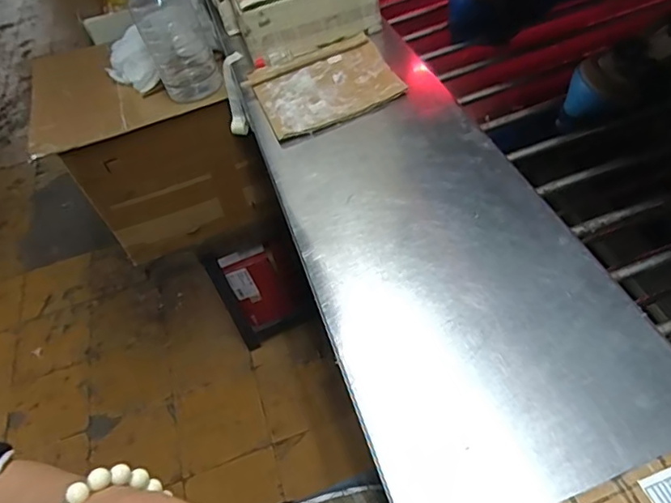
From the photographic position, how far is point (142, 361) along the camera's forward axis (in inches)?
60.17

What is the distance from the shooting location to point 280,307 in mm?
1358

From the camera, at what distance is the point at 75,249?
6.307 ft

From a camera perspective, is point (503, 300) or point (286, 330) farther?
point (286, 330)

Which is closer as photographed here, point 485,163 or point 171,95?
point 485,163

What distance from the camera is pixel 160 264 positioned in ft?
5.526

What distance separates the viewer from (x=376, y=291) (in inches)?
18.93

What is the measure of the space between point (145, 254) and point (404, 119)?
26.22 inches

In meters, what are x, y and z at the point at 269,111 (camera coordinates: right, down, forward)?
(-0.082, -0.175, 0.689)

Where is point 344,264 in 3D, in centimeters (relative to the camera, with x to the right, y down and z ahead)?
(0.9, 1.2, 51.1)

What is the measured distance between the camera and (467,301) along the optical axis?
1.507 ft

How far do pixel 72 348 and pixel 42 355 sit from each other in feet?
0.255

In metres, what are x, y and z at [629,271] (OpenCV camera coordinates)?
(0.275, 0.019, 0.504)

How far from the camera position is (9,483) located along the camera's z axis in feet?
0.879

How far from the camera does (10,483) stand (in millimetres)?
268

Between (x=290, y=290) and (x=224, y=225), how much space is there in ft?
0.955

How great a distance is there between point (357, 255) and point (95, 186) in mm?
615

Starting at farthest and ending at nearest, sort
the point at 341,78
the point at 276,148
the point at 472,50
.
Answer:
the point at 472,50
the point at 341,78
the point at 276,148

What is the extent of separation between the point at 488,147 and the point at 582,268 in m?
0.185

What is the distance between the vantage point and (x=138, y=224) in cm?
102.6

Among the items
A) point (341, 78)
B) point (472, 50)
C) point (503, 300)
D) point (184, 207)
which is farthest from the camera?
point (184, 207)

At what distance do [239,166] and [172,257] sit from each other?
2.467 ft

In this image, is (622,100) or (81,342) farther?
(81,342)
